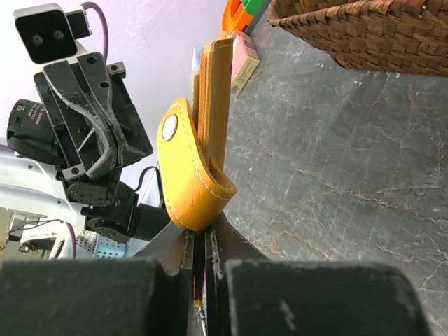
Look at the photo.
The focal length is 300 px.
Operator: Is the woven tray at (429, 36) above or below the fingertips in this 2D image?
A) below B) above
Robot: B) above
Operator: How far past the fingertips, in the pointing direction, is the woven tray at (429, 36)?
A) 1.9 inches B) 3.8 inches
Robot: A) 1.9 inches
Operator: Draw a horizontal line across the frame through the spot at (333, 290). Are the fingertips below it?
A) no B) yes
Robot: A) no
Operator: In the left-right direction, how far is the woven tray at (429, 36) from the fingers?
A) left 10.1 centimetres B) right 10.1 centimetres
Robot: B) right 10.1 centimetres
